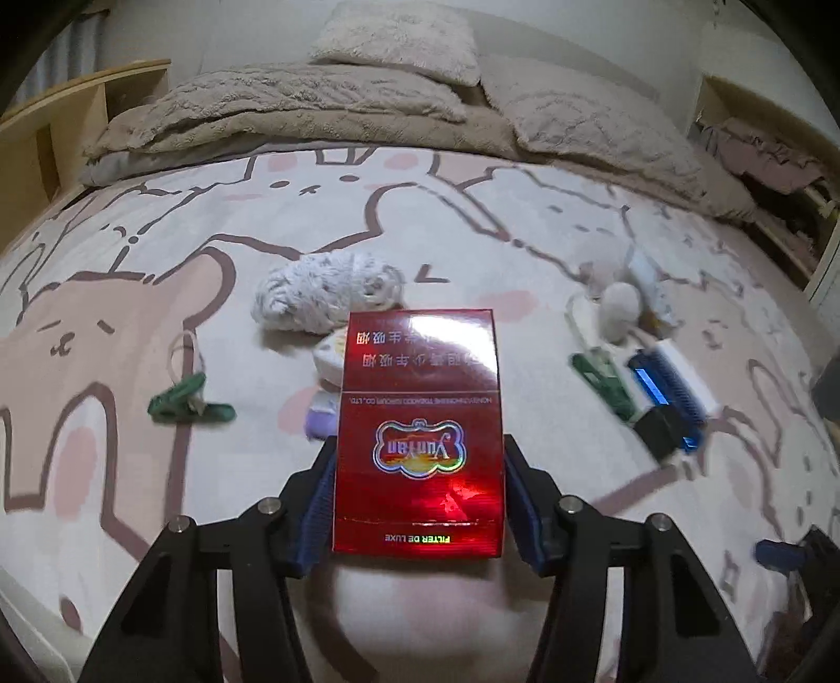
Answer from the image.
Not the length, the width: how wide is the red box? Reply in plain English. 5.4cm or so.
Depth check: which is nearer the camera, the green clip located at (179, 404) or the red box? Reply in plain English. Should be the red box.
